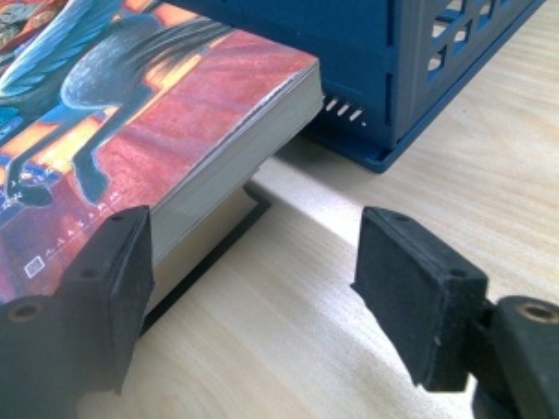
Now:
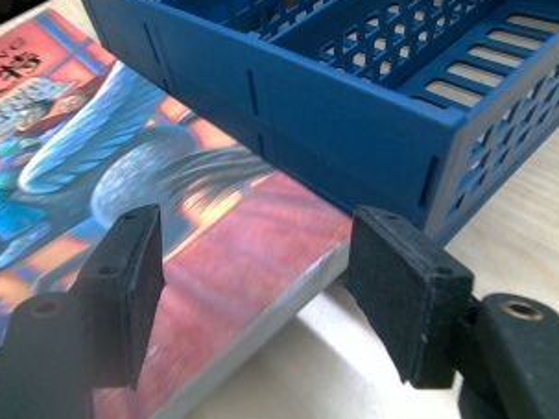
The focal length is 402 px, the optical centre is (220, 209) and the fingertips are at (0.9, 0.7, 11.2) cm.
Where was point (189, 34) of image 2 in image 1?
out of view
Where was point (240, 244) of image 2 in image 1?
[199, 96]
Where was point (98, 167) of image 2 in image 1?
[67, 64]
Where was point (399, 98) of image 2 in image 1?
out of view
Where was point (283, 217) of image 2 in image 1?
[241, 65]
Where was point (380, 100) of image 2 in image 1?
out of view
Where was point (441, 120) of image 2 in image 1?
out of view
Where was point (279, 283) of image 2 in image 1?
[234, 118]
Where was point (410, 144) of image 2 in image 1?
out of view
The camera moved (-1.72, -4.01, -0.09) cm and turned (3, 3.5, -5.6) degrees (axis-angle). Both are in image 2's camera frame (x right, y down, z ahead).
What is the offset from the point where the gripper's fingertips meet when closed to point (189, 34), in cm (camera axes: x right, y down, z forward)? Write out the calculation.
Same point in image 1: out of view, so can't triangulate
Depth ≈ 18.6 cm
Right of the camera = (x − centre x) × depth / focal length = (189 − 220) × 18.6 / 402 = -1.4 cm
Down from the camera = (y − centre y) × depth / focal length = (34 − 209) × 18.6 / 402 = -8.1 cm
Offset = (right, down, depth) − fingertips = (-1.4, -8.1, 18.6) − (0.9, 0.7, 11.2) = (-2.3, -8.8, 7.4) cm
Between the fingers? no
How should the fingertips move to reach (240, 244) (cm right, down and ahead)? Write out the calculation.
Same point in image 1: (199, 96)
Lens distortion: small
Without the rotation = (199, 96) rotated by (-3, -3.5, 5.6) degrees = (185, 115)
Shift in y = 115 − 244 = -129 px
Pixels from centre = 115 − 209 = -94 px
Depth = (focal length × move down − pixels from centre × move ahead) / shift = (402 × (-4.01) − (-94) × (-0.09)) / (-129) = (-1612.02 − 8.46) / (-129) = -1620.48 / (-129) = 12.6 cm
Right of the camera = (x − centre x) × depth / focal length = (240 − 220) × 12.6 / 402 = 0.6 cm
Down from the camera = (y − centre y) × depth / focal length = (244 − 209) × 12.6 / 402 = 1.1 cm
Offset = (right, down, depth) − fingertips = (0.6, 1.1, 12.6) − (0.9, 0.7, 11.2) = (-0.3, 0.4, 1.4) cm
Between the fingers? maybe
